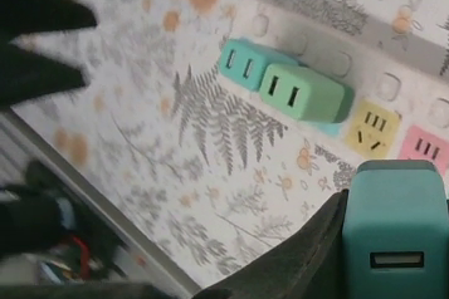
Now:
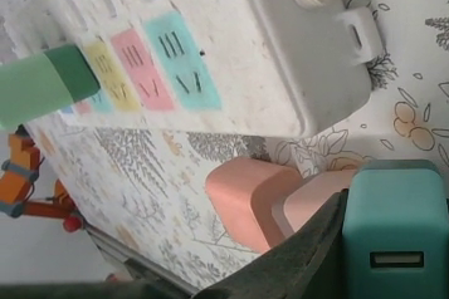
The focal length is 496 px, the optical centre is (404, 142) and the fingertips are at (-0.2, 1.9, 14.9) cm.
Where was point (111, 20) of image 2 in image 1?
[435, 126]
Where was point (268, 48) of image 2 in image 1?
out of view
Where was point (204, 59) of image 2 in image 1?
out of view
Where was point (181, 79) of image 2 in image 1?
out of view
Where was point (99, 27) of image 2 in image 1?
[411, 114]
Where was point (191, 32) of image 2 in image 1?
out of view
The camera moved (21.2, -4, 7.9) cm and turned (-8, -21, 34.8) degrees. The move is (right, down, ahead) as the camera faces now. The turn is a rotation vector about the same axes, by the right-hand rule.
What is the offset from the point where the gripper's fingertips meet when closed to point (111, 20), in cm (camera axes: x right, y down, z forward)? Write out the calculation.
Match in image 1: (435, 126)
Lens distortion: small
Without the rotation = (435, 126) rotated by (8, 21, -34.8) degrees = (582, -20)
Disparity in x = 582 - 111 = 471 px
Pixels from centre = 582 - 404 = 178 px
Depth = (focal length · move right - pixels from centre · move ahead) / disparity = (496 · 21.2 - 178 · 7.9) / 471 = (10515.2 - 1406.2) / 471 = 9109 / 471 = 19.3 cm
Right of the camera ≈ -11.6 cm
Down from the camera ≈ -4.8 cm
Offset = (right, down, depth) - fingertips = (-11.6, -4.8, 19.3) - (-0.2, 1.9, 14.9) = (-11.4, -6.7, 4.4) cm
Would the fingertips close on that exact spot? no
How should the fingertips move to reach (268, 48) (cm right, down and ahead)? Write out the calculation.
Match in image 1: out of view, so can't triangulate
Depth by eye ≈ 13.1 cm
Right of the camera = (x - centre x) · depth / focal length = (268 - 404) · 13.1 / 496 = -3.6 cm
Down from the camera = (y - centre y) · depth / focal length = (48 - 142) · 13.1 / 496 = -2.5 cm
Offset = (right, down, depth) - fingertips = (-3.6, -2.5, 13.1) - (-0.2, 1.9, 14.9) = (-3.4, -4.4, -1.8) cm
Would the fingertips close on that exact spot? no
